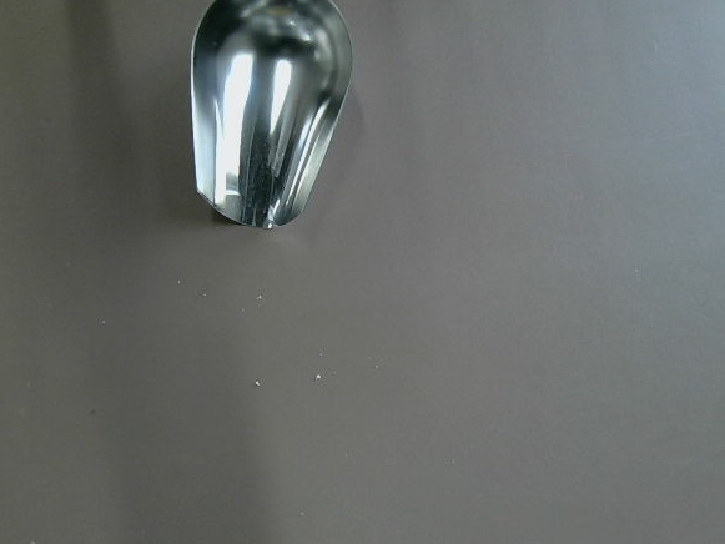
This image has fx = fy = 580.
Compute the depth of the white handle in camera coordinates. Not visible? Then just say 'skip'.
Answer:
skip
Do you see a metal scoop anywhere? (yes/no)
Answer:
Yes
